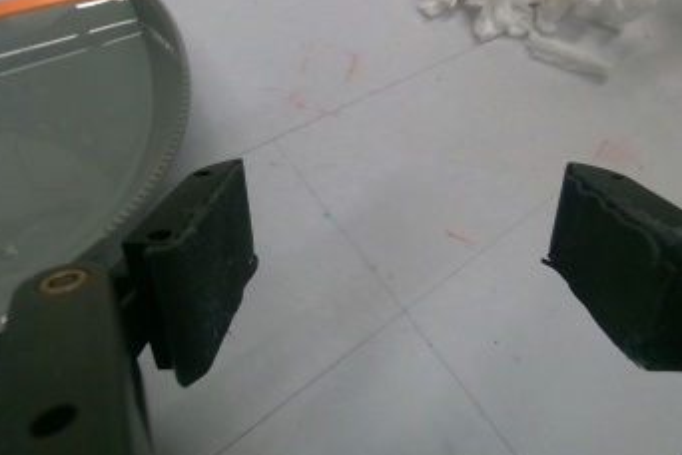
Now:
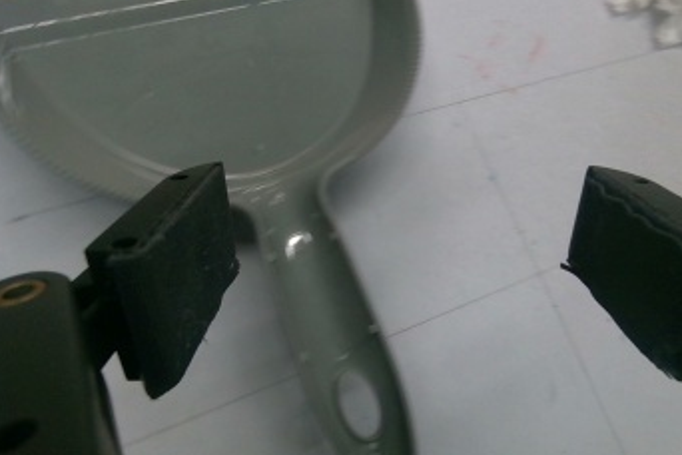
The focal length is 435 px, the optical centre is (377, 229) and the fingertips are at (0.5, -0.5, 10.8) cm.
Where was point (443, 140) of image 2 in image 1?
[261, 185]
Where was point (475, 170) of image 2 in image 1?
[305, 210]
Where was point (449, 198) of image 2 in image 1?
[279, 250]
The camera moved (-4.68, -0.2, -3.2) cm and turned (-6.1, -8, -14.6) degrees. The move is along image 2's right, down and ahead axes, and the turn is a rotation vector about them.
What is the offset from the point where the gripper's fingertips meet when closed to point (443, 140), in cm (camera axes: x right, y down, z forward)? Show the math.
Same point in image 1: (261, 185)
Lens distortion: small
Without the rotation = (261, 185) rotated by (6.1, 8, 14.6) degrees = (342, 119)
Parallax in x = 342 - 443 = -101 px
Pixels from centre = 342 - 377 = -35 px
Depth = (focal length * move right - pixels from centre * move ahead) / parallax = (435 * (-4.68) - (-35) * (-3.2)) / (-101) = (-2035.8 - 112) / (-101) = -2147.8 / (-101) = 21.3 cm
Right of the camera = (x - centre x) * depth / focal length = (443 - 377) * 21.3 / 435 = 3.2 cm
Down from the camera = (y - centre y) * depth / focal length = (140 - 229) * 21.3 / 435 = -4.4 cm
From the fingertips = (right, down, depth) - fingertips = (3.2, -4.4, 21.3) - (0.5, -0.5, 10.8) = (2.7, -3.9, 10.5) cm
Between the fingers? no
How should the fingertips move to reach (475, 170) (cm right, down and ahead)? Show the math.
Same point in image 1: (305, 210)
Lens distortion: small
Without the rotation = (305, 210) rotated by (6.1, 8, 14.6) degrees = (378, 154)
Parallax in x = 378 - 475 = -97 px
Pixels from centre = 378 - 377 = 1 px
Depth = (focal length * move right - pixels from centre * move ahead) / parallax = (435 * (-4.68) - 1 * (-3.2)) / (-97) = (-2035.8 - (-3.2)) / (-97) = -2032.6 / (-97) = 21.0 cm
Right of the camera = (x - centre x) * depth / focal length = (475 - 377) * 21.0 / 435 = 4.7 cm
Down from the camera = (y - centre y) * depth / focal length = (170 - 229) * 21.0 / 435 = -2.8 cm
From the fingertips = (right, down, depth) - fingertips = (4.7, -2.8, 21.0) - (0.5, -0.5, 10.8) = (4.2, -2.3, 10.2) cm
Between the fingers? no
